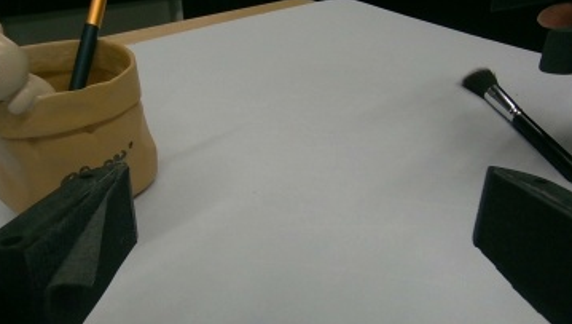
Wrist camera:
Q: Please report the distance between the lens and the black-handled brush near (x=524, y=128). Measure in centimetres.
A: 29.1 centimetres
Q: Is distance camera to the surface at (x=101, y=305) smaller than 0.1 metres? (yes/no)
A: No
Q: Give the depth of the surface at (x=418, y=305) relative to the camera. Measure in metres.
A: 0.167 metres
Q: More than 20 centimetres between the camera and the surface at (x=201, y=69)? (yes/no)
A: Yes
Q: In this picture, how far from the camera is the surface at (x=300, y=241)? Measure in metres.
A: 0.190 metres
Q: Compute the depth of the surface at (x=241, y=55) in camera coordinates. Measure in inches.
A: 15.2 inches
